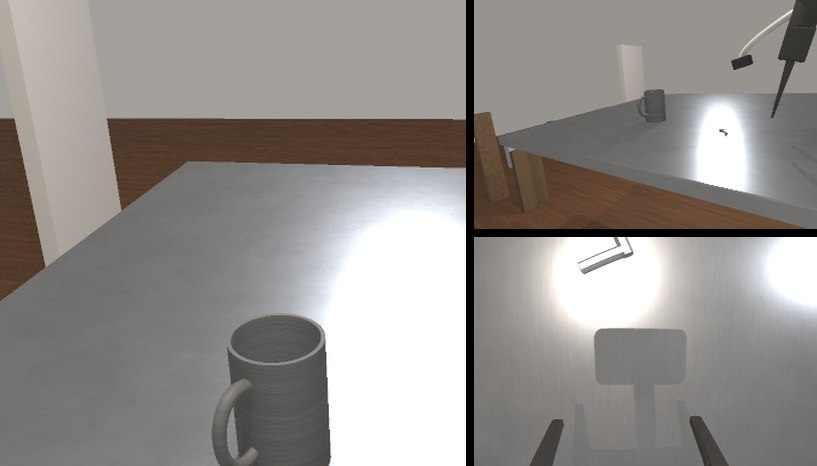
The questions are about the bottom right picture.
Query: Would the hand remain short of the hex key following a 90mm forward move along its axis? Reply YES or NO.
Result: NO
Query: Please tell me if, in the camera image, the end effector must shift up or down to be aimed at the hex key.
Result: Up
Query: What direction, left or right, puts the gripper in line with the hex key?
Result: Left
